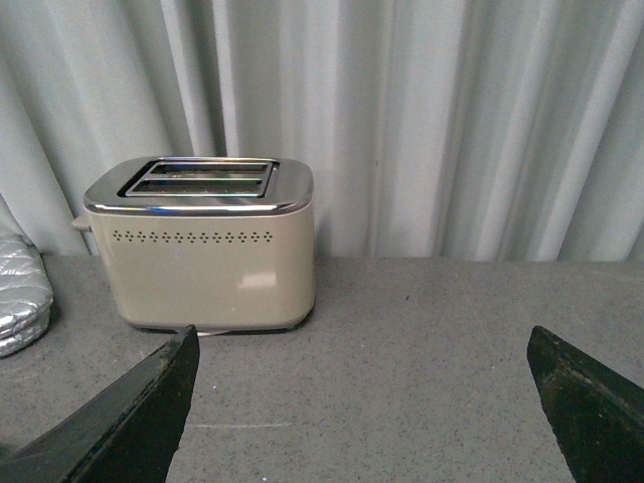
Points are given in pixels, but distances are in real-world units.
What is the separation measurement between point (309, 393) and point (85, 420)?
384 millimetres

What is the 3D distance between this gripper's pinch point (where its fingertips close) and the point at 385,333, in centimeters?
42.4

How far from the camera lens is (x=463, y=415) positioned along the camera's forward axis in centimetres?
40.6

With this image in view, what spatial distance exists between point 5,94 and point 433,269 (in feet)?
2.159

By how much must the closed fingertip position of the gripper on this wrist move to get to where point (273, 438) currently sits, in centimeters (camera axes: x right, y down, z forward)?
(-5.5, 16.1, 28.1)

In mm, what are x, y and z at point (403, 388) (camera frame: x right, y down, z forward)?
(87, 155, 434)

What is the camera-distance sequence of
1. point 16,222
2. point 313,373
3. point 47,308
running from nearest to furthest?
point 313,373
point 47,308
point 16,222

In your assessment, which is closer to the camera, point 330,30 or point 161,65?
point 330,30

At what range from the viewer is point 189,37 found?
520 mm

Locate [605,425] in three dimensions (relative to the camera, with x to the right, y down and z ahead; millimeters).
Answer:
(54, 34, 75)

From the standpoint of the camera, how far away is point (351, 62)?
537mm

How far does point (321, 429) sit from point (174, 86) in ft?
1.579

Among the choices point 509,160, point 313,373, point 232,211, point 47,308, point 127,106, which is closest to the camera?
point 232,211

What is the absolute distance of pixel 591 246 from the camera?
2.237ft

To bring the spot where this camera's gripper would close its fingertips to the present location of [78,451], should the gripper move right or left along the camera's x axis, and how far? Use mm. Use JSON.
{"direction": "left", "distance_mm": 45}

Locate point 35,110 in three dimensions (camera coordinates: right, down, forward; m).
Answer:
(-0.413, -0.196, 0.571)

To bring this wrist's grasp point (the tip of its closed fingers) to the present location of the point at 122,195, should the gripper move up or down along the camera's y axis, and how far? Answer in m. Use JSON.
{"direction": "up", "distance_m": 0.078}

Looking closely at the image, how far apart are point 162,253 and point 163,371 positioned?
37.8cm

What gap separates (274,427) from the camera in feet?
1.288

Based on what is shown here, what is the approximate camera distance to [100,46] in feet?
1.629

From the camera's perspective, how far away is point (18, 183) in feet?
1.922

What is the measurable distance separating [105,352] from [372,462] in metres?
0.335

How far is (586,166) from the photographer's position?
1.909 feet

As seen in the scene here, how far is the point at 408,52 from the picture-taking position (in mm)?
541

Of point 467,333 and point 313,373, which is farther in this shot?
point 467,333

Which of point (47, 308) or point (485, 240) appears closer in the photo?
point (47, 308)

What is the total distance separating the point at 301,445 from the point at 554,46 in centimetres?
57.0
